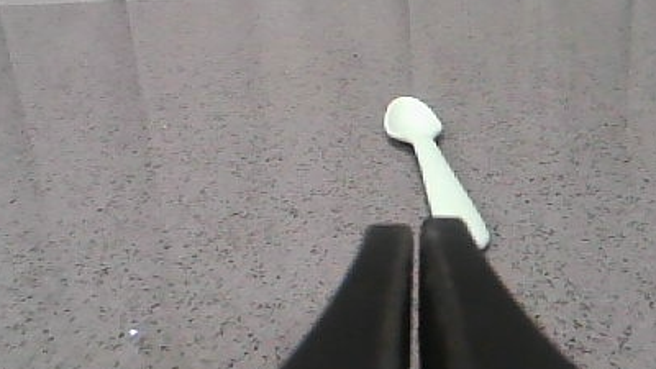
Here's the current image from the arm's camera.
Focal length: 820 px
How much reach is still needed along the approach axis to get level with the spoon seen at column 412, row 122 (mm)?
I'd say 327mm.
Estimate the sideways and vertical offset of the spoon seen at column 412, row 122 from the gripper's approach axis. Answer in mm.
Go 7mm to the right and 128mm down.
